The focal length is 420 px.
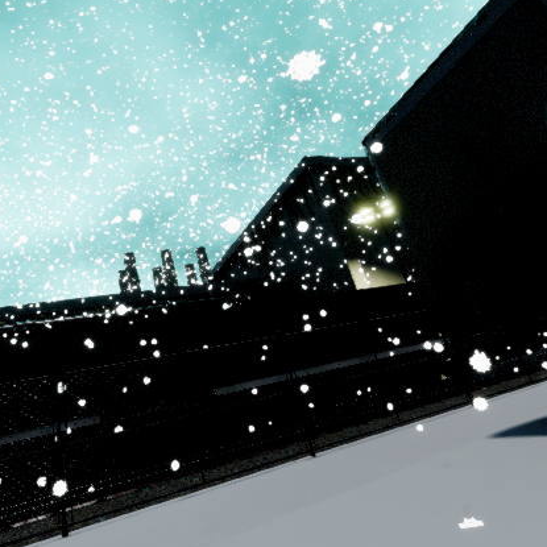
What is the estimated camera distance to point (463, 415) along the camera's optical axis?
949 cm

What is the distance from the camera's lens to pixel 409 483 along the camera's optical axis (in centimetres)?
365

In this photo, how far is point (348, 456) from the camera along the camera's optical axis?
7909 mm

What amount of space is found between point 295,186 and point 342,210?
3.98 metres

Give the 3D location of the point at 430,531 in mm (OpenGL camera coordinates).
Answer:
(786, -1319, -2492)

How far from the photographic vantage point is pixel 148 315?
2948 centimetres

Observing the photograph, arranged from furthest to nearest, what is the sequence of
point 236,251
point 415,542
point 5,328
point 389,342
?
point 236,251
point 5,328
point 389,342
point 415,542

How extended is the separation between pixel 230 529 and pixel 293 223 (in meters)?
29.0

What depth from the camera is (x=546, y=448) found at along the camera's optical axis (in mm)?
3783

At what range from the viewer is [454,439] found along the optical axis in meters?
8.35

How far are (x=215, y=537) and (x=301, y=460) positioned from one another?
357 cm

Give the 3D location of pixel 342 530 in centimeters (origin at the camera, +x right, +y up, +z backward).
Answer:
(39, -154, -284)

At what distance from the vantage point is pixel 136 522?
5.77 meters

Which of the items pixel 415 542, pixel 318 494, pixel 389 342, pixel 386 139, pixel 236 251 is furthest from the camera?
pixel 236 251

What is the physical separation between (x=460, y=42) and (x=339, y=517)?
4.47 m

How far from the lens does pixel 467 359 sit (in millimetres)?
18025

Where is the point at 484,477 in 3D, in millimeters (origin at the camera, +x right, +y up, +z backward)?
(1431, -1390, -3346)

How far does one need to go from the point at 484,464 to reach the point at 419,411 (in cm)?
684

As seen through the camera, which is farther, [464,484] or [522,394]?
[522,394]

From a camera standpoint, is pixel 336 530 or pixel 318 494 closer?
pixel 336 530

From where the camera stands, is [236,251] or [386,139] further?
[236,251]

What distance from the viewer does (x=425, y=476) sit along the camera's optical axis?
3.75m

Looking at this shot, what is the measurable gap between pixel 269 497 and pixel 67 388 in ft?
25.2
